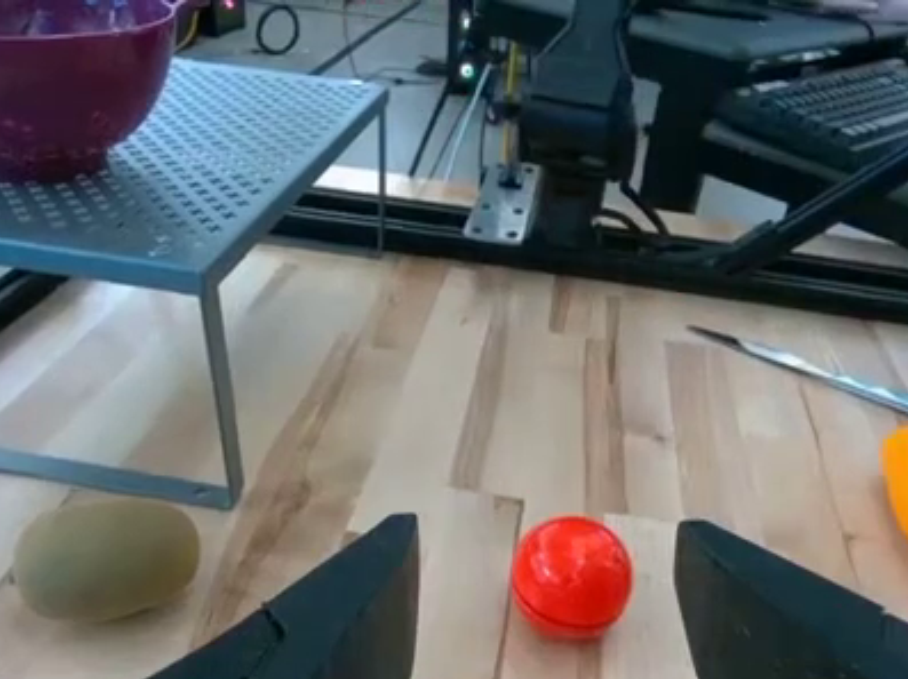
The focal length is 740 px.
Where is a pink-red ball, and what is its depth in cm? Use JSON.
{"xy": [570, 572], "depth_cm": 31.7}
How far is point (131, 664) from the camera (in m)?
0.30
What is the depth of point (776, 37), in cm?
85.6
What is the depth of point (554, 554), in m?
0.32
